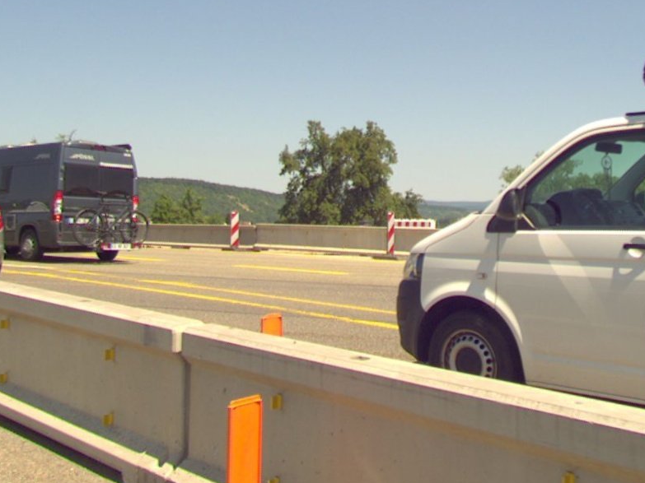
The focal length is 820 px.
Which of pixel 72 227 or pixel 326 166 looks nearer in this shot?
pixel 72 227

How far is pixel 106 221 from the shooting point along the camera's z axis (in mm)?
16261

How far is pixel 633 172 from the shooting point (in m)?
5.32

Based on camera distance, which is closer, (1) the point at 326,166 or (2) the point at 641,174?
(2) the point at 641,174

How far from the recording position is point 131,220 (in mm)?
17469

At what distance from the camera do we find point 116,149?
17.4 metres

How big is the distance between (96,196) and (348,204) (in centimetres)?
6158

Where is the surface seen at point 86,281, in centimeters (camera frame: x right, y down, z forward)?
(-378, 61, 1352)

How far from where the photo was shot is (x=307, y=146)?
238 ft

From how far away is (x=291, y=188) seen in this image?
7141 centimetres

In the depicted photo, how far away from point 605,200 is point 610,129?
1.58 feet

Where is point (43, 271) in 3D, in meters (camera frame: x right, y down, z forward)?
(-5.16, 0.50, 15.62)

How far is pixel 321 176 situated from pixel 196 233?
146 feet

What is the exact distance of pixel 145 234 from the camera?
674 inches

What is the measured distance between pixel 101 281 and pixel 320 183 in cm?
5702

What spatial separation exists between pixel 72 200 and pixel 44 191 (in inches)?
32.3

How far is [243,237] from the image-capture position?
84.4 feet

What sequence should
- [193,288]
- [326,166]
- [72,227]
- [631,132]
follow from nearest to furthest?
1. [631,132]
2. [193,288]
3. [72,227]
4. [326,166]

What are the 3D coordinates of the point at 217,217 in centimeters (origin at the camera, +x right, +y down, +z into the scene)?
(-317, -75, 2531)

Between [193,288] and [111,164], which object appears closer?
[193,288]

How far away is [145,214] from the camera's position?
17085mm

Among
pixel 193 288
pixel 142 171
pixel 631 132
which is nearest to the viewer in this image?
pixel 631 132

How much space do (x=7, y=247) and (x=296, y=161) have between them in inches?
2366
